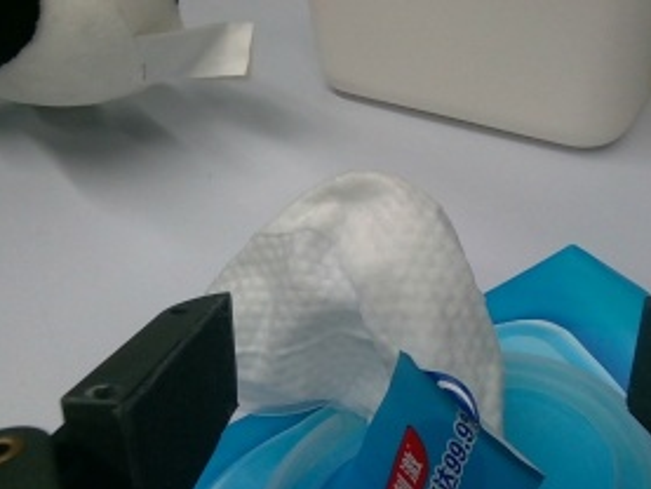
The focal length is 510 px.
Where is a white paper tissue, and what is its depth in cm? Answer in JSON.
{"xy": [351, 283], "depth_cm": 11.5}
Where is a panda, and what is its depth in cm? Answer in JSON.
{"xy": [29, 52], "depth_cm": 27.9}
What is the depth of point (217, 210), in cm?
32.2
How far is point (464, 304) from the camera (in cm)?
11.5
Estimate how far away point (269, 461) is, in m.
0.139
